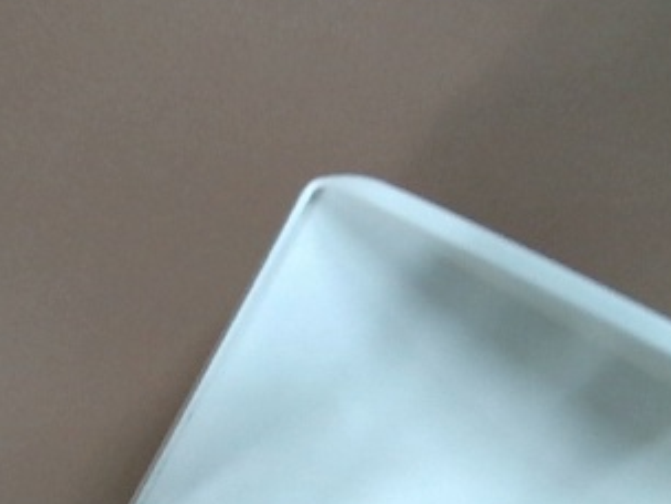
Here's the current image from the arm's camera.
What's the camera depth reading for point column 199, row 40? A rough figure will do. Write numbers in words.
thirty-two centimetres
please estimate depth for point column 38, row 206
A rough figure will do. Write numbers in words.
thirty-one centimetres
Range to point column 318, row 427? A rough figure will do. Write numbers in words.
nineteen centimetres
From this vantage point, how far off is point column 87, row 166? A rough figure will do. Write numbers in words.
thirty-one centimetres
